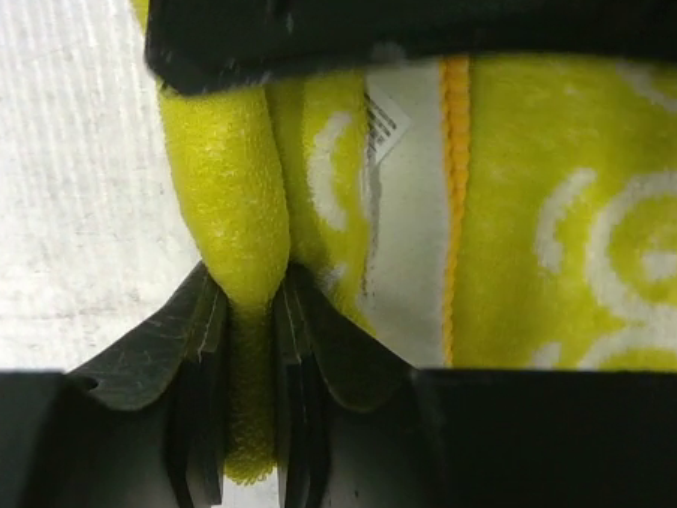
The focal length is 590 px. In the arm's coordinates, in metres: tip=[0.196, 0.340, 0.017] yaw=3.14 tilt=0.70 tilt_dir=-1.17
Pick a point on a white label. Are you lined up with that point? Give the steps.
White label: pixel (391, 123)
Going straight down, the gripper lands at: (256, 251)
Error right in the image ~ 0.035 m
Error up in the image ~ 0.036 m
Image right, in the arm's axes = (cos(yaw), sin(yaw)) = (cos(3.14), sin(3.14)) = (-1.000, 0.002)
Image up, in the arm's axes = (-sin(yaw), cos(yaw)) = (-0.002, -1.000)
Move = error right * image right + error up * image up = 0.035 * (-1.000, 0.002) + 0.036 * (-0.002, -1.000) = (-0.035, -0.036) m
Target = tip + move = (0.196, 0.340) + (-0.035, -0.036) = (0.161, 0.304) m
Length of the move = sqrt((-0.035)**2 + (-0.036)**2) = 0.050 m
Lined up (within 0.02 m)? 0.050 >= 0.02, so no
